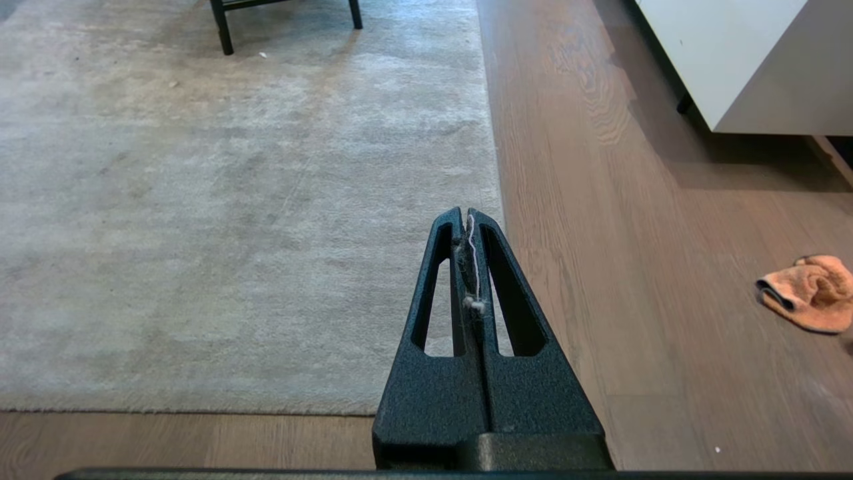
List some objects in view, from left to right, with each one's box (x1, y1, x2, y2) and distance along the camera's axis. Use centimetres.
- gray rug: [0, 0, 502, 414], 89.4 cm
- white cabinet: [638, 0, 853, 135], 83.9 cm
- orange cloth: [756, 255, 853, 333], 82.7 cm

